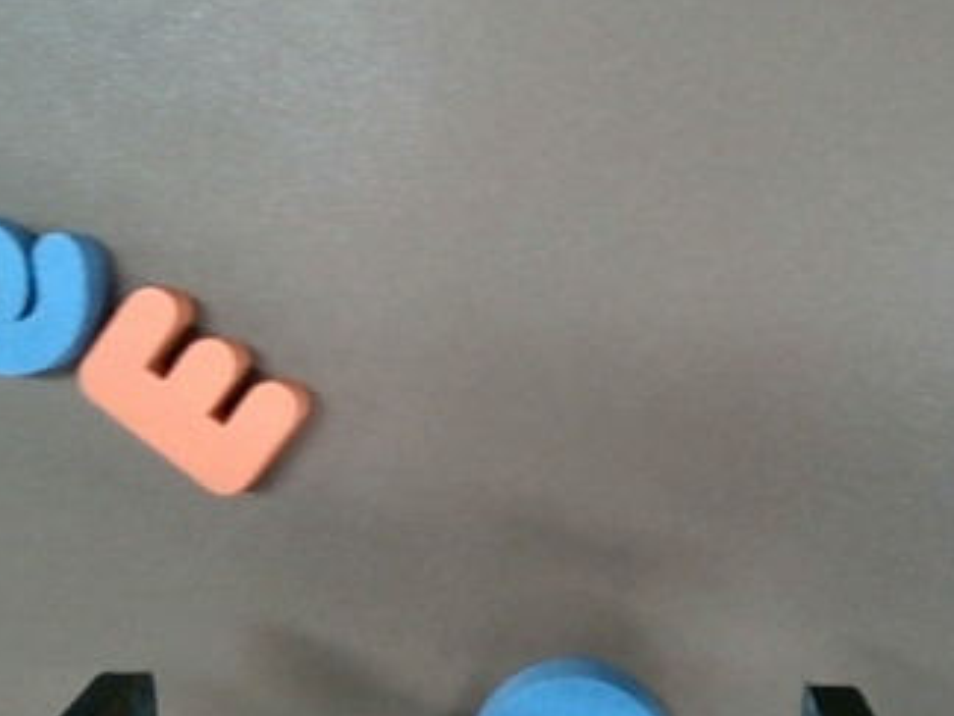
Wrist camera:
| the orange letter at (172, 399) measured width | 2.0 cm |
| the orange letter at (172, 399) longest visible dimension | 3.3 cm |
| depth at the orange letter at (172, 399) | 17.4 cm |
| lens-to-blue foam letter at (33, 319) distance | 17.4 cm |
